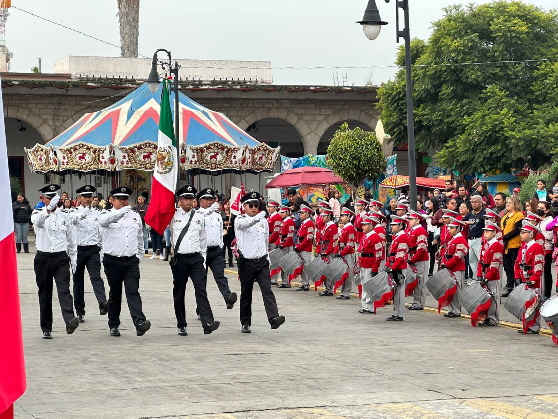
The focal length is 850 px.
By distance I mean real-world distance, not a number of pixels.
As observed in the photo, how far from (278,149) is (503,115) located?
761 cm

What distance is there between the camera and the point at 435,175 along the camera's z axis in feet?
123

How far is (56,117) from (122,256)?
2476 cm

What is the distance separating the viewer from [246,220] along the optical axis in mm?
11180

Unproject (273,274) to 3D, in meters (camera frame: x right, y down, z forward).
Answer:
(-0.11, 1.32, 17.08)

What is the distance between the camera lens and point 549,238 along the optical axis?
41.7 feet

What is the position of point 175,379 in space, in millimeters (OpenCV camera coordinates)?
(-972, 1589, 7949)

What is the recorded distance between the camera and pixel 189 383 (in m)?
7.74

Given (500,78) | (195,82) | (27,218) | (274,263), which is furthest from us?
(195,82)

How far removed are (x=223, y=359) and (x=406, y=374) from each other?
2.00 m

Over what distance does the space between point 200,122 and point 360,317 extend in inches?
627

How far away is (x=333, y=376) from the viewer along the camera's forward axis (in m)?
8.16

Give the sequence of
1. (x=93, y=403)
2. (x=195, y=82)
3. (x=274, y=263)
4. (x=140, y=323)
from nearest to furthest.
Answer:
(x=93, y=403) → (x=140, y=323) → (x=274, y=263) → (x=195, y=82)

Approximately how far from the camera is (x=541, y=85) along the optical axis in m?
29.3

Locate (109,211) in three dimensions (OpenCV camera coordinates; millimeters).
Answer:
(-2218, 25, 11117)

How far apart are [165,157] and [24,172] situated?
88.2 ft

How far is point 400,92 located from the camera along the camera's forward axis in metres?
32.4

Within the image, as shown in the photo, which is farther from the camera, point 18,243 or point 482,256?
point 18,243

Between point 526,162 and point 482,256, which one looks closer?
point 482,256

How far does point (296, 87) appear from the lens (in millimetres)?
35781

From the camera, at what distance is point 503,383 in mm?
7918

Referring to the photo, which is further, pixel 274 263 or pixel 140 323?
pixel 274 263

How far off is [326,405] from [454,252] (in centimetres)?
602
